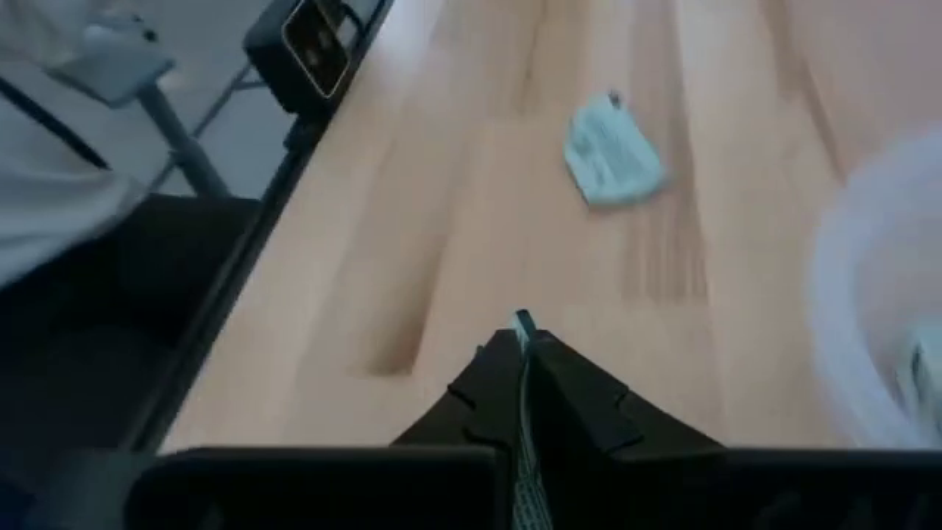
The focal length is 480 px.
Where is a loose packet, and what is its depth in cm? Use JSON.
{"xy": [611, 153], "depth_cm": 19.5}
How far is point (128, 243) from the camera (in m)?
0.584
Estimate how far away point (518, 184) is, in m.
0.203
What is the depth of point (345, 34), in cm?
28.8
